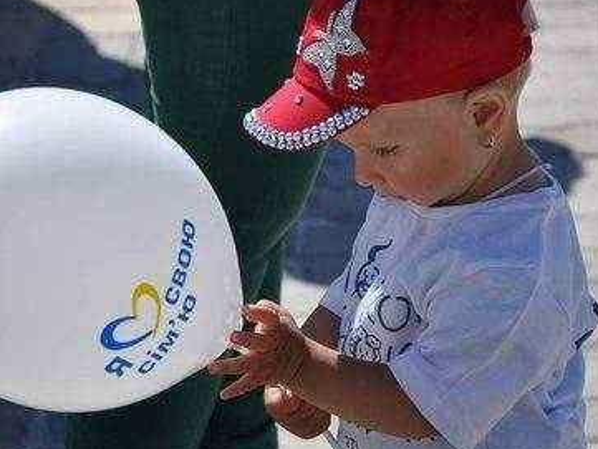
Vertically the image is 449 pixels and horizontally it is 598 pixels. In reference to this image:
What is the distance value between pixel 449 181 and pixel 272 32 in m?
0.53

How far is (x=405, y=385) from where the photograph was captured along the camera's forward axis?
3.13 meters

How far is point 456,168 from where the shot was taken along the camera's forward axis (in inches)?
124

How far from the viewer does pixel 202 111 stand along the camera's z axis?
3.65 m

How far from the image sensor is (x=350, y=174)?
650cm

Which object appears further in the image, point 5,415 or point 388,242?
point 5,415

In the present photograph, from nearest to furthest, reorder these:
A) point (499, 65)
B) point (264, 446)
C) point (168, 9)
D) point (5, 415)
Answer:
1. point (499, 65)
2. point (168, 9)
3. point (264, 446)
4. point (5, 415)

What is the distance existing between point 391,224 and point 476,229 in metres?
0.25

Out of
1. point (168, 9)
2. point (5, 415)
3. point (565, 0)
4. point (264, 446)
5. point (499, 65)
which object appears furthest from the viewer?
point (565, 0)

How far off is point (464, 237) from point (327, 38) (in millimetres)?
294

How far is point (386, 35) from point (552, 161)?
3.51 meters

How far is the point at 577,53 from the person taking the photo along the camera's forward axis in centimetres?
709

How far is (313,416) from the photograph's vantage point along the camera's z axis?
362 cm

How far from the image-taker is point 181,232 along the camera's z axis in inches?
123

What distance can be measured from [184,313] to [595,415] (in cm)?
221

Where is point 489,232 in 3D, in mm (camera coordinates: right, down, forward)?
(216, 9, 3146)

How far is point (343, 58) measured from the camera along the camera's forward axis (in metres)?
3.01

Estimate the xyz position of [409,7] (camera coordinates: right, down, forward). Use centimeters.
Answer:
(12, -23, 297)

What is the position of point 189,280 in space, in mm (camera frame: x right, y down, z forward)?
(-123, 63, 3114)

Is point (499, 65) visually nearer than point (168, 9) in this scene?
Yes

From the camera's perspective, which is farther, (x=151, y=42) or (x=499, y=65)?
(x=151, y=42)

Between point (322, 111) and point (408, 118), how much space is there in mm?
97

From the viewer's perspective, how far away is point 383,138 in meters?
3.09
